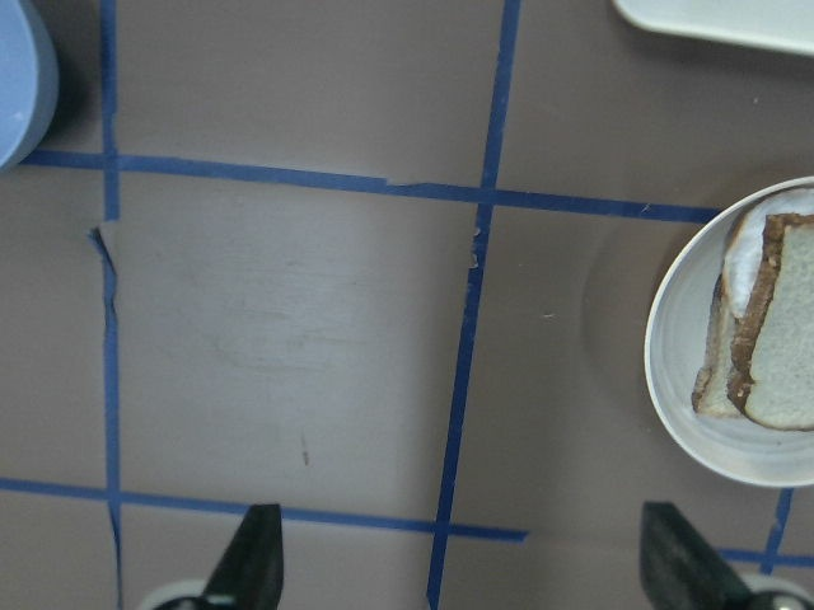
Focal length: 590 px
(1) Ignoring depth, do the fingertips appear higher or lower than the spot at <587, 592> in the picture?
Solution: The fingertips are higher in the picture.
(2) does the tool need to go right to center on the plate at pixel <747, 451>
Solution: yes
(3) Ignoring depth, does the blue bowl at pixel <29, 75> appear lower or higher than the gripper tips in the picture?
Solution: In the picture, the blue bowl at pixel <29, 75> appears higher than the gripper tips.
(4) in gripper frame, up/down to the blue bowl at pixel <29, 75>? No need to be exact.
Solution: Estimate: 18 centimetres up.
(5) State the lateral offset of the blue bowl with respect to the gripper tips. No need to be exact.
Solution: Close to 25 centimetres to the left.
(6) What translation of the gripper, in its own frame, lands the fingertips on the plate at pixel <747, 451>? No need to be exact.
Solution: It's 22 centimetres to the right, 7 centimetres down and 24 centimetres forward.
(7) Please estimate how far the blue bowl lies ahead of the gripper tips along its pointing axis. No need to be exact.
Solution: Approx. 22 centimetres.
